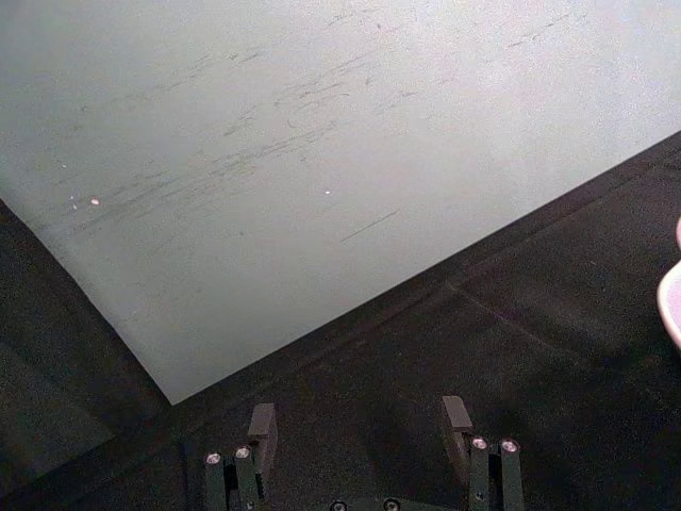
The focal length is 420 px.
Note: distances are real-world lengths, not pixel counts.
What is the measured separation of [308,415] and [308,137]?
1.514ft

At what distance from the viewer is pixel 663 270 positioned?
1.139 feet

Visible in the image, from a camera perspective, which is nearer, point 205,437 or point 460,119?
point 205,437

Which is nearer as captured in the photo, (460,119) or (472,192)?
(460,119)

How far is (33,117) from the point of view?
21.59 inches

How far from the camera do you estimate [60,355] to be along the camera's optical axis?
57.4 centimetres

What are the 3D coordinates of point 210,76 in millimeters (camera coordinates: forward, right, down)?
(602, -191, -250)

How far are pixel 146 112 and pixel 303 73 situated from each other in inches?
9.34

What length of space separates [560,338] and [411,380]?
12.0cm

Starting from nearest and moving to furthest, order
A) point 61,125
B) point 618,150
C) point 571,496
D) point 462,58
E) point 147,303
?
point 571,496
point 61,125
point 147,303
point 462,58
point 618,150

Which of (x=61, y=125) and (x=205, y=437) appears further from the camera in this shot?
(x=61, y=125)

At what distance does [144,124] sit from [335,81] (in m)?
0.294

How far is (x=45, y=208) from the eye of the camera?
585 mm

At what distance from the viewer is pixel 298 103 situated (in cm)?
65.4

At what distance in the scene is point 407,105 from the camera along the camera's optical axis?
0.715 meters

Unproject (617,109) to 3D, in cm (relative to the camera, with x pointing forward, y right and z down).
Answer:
(88.0, 58.4, -29.7)

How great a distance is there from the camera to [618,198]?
0.443m

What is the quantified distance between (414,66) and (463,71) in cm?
9.7

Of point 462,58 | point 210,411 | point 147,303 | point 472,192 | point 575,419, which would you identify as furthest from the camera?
point 472,192

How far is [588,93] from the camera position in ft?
2.759

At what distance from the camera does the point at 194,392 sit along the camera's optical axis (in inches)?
29.46

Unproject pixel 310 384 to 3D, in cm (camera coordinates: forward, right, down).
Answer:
(36.8, -2.8, 11.9)

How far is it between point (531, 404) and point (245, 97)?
55.0 cm
